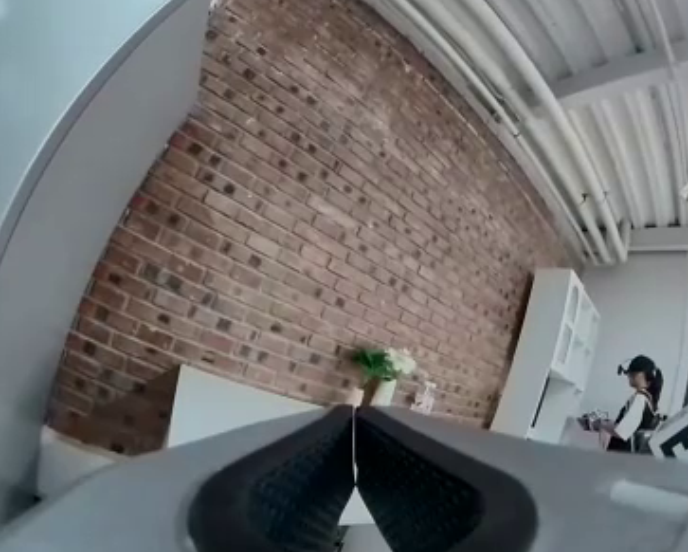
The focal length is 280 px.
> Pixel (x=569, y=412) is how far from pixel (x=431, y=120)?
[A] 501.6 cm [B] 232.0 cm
[B]
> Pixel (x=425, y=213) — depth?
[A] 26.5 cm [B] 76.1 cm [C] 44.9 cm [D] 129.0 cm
[D]
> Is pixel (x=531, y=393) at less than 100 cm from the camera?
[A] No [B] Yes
[A]
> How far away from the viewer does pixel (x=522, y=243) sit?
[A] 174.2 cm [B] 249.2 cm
[A]
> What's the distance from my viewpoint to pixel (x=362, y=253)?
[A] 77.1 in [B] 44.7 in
[B]
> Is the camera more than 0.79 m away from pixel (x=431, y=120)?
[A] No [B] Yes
[B]
